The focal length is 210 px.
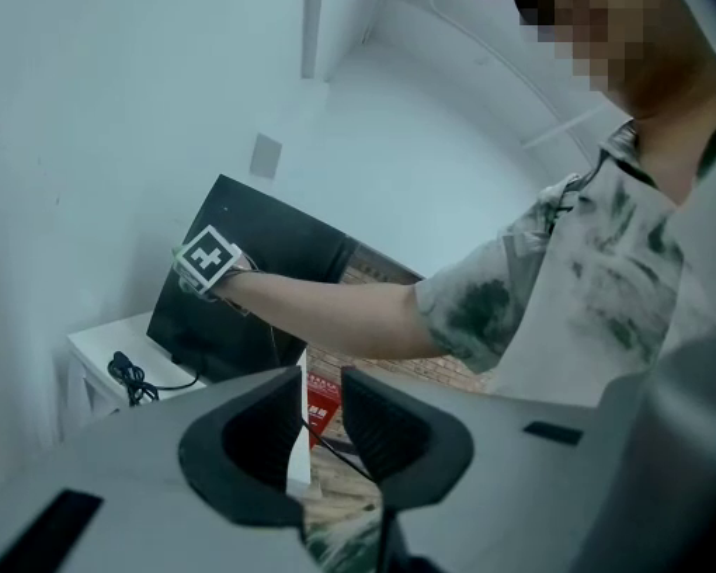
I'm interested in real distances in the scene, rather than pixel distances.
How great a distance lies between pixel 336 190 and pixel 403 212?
44.1 cm

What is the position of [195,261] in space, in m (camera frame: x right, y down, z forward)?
(-0.214, -0.028, 0.230)

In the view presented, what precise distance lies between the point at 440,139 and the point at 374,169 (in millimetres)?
637

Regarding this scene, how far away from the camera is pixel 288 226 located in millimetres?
435

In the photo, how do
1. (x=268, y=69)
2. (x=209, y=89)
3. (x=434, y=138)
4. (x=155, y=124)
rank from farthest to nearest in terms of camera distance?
(x=434, y=138) > (x=268, y=69) > (x=209, y=89) > (x=155, y=124)

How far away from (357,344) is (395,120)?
5.163 feet

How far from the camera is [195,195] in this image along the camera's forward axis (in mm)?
628

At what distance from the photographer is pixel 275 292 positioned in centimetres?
28.1

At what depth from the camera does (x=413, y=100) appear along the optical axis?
1262 mm

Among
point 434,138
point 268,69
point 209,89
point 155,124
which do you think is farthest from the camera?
point 434,138

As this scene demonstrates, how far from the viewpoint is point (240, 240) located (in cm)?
41.7

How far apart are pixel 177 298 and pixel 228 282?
26.0 centimetres

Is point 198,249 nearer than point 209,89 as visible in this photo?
Yes

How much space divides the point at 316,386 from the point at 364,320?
111.8cm

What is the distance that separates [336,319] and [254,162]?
1096 millimetres

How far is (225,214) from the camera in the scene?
1.329ft

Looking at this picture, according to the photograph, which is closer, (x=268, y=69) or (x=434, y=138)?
(x=268, y=69)

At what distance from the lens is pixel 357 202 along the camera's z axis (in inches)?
46.73

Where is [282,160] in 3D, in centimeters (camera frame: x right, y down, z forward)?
(-40.8, -71.0, 101.3)

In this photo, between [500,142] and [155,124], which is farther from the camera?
[500,142]

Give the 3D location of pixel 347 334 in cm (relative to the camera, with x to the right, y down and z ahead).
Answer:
(-1.3, 6.4, 28.0)

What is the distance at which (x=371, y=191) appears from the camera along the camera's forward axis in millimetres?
1206

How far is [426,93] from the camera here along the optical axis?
1289 millimetres
